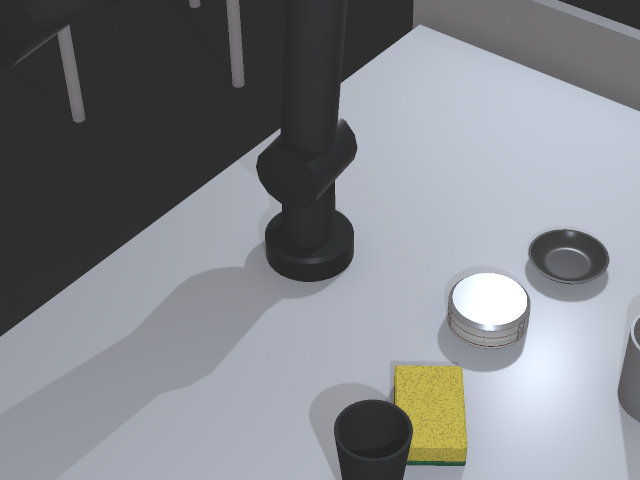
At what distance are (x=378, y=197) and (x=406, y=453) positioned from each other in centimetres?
45.9

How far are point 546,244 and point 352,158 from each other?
24.7cm

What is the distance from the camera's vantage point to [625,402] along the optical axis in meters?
1.224

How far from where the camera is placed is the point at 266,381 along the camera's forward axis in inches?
49.85

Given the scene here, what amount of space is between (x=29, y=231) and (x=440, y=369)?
1.522m

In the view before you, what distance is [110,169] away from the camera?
8.923 feet

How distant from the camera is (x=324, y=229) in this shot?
1.352m

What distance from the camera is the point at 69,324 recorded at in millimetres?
1331

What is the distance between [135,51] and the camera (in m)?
3.064

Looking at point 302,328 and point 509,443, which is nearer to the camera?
point 509,443

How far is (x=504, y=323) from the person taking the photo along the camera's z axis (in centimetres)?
127.3

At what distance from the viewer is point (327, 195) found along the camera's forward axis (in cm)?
132.5

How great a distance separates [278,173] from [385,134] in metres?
0.312

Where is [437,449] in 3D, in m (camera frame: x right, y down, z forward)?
(0.109, 0.195, 1.166)

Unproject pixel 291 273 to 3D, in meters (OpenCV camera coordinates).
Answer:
(-0.031, 0.036, 1.365)

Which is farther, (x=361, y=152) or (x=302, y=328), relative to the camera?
(x=361, y=152)

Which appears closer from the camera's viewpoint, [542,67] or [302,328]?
[302,328]
